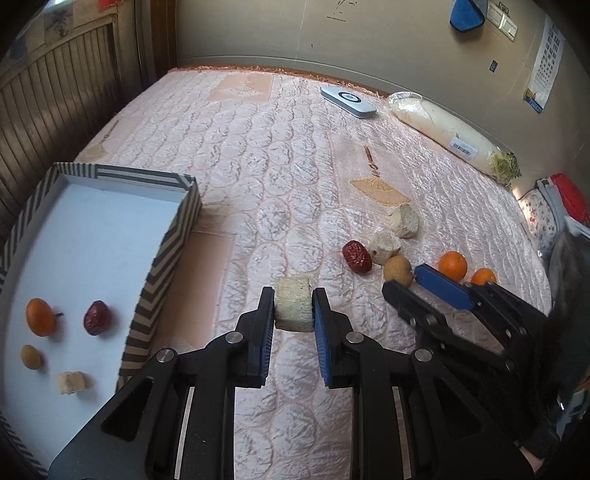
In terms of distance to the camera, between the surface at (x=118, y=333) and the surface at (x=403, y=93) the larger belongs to the surface at (x=403, y=93).
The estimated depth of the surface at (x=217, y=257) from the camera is 0.167m.
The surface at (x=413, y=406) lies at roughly 0.051m from the camera.
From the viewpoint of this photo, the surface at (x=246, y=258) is 0.171m away.
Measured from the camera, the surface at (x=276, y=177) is 0.221m away.
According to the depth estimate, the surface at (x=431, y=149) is 0.321m from the camera.
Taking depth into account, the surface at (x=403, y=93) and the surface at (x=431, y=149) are 0.115m apart.
